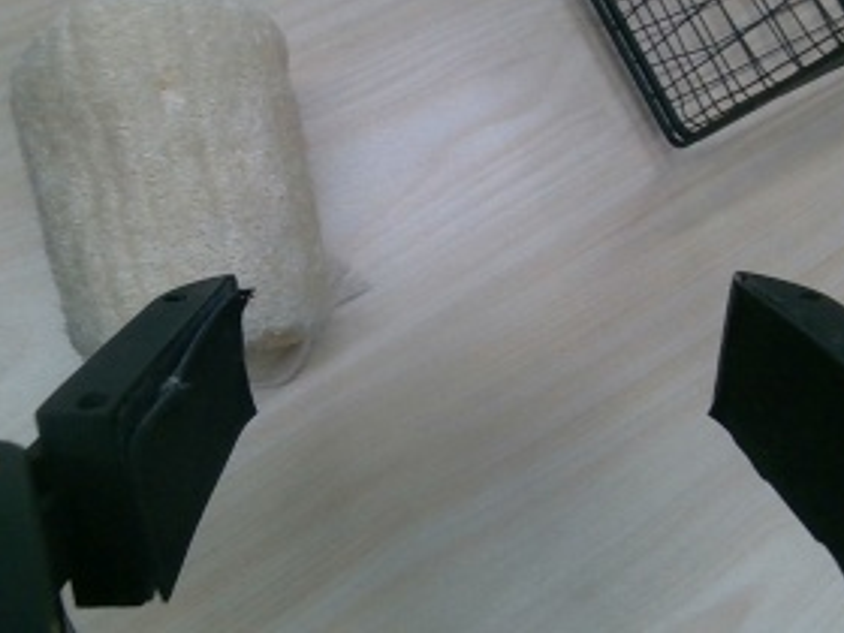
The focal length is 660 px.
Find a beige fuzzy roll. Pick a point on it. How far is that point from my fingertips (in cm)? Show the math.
Where the fingertips would meet: pixel (475, 315), depth ≈ 11.4 cm
Beige fuzzy roll: pixel (155, 110), depth ≈ 13.5 cm
Forward = object depth − fingertip depth = 13.5 − 11.4 = 2.1 cm
Right of the fingertips ≈ -6.4 cm
Down from the fingertips ≈ -4.1 cm
Straight-line distance = √(forward² + right² + down²) = √(2.1² + (-6.4)² + (-4.1)²) = 7.9 cm
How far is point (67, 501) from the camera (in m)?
0.07
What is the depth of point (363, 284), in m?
0.20
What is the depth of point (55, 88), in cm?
13.4
